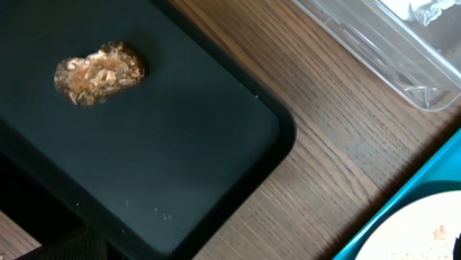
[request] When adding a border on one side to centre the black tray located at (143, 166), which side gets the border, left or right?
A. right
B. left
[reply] B
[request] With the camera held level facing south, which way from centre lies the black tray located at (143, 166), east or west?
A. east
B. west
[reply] A
